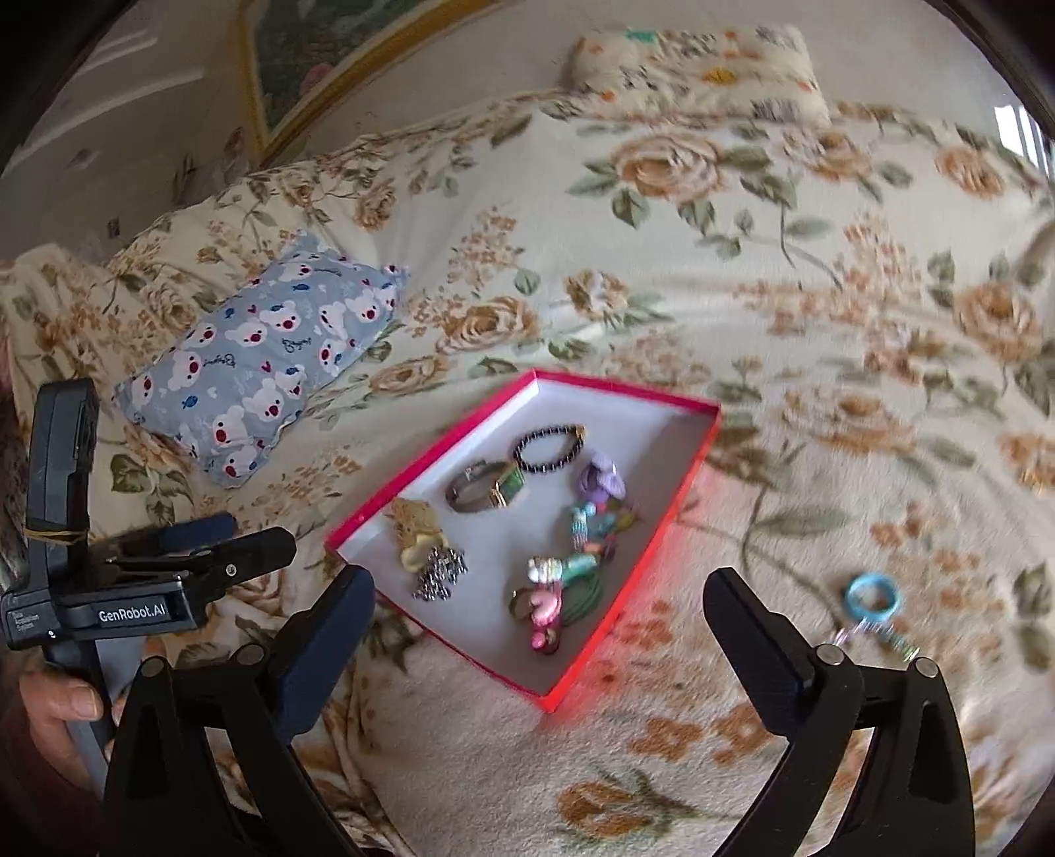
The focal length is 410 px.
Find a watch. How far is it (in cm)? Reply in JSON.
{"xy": [485, 486], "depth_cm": 34.5}
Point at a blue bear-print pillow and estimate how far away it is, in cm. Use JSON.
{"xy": [243, 373], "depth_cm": 51.5}
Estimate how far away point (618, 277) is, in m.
0.564
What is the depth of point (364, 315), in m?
0.713
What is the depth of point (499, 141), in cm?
55.2
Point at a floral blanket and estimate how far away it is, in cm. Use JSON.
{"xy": [841, 284], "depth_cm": 41.7}
